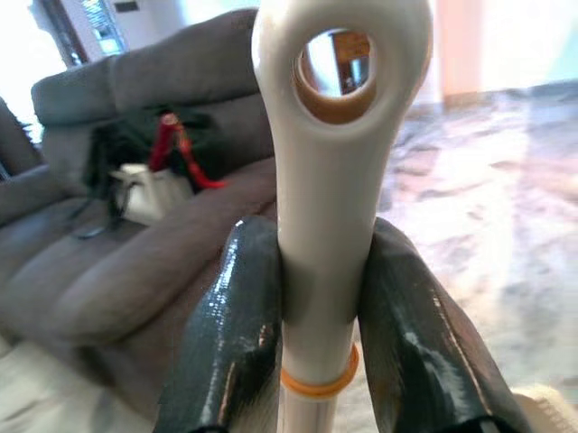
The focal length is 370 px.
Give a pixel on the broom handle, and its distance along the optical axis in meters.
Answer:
(332, 170), 0.064 meters

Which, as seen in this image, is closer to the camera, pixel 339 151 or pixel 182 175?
pixel 339 151

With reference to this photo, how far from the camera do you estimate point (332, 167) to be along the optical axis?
2.51 inches

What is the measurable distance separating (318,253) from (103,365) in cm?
92.0

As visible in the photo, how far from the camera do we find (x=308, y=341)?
9.2 cm

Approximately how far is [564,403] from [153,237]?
0.770m

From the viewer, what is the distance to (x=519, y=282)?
1.054 metres

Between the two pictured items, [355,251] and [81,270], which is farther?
[81,270]

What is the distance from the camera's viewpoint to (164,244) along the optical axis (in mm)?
799

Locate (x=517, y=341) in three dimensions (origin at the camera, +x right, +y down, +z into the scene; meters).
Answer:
(0.552, 0.307, 0.901)

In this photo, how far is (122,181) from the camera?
39.75 inches

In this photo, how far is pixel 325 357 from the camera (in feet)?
0.321

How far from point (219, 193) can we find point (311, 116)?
0.815m

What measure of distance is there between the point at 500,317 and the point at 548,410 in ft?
1.691

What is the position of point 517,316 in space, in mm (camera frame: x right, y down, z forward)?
(587, 262, 961)

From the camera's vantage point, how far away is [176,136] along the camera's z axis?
818mm

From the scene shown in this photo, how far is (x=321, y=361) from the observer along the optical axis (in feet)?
0.322

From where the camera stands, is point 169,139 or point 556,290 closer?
point 169,139
